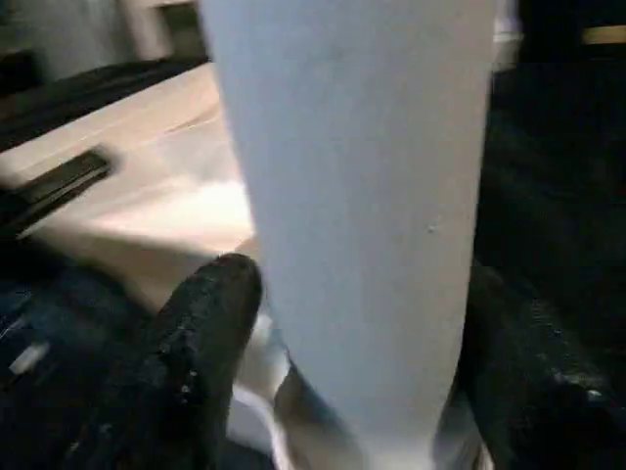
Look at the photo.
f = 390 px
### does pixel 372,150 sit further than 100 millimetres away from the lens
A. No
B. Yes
A

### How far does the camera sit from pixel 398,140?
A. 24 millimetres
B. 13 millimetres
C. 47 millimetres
C

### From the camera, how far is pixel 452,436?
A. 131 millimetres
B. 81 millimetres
B

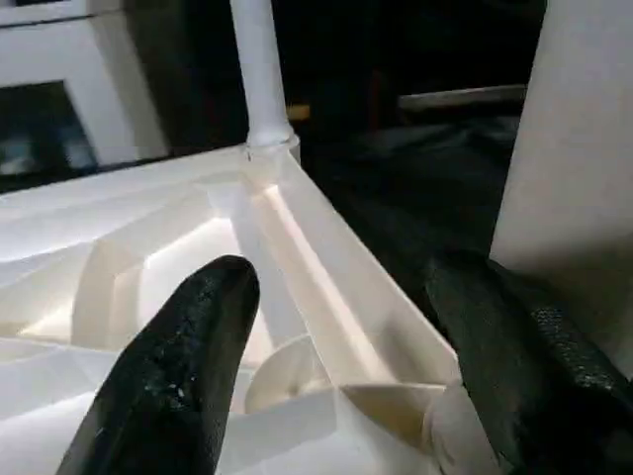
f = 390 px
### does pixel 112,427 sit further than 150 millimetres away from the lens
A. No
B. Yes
A

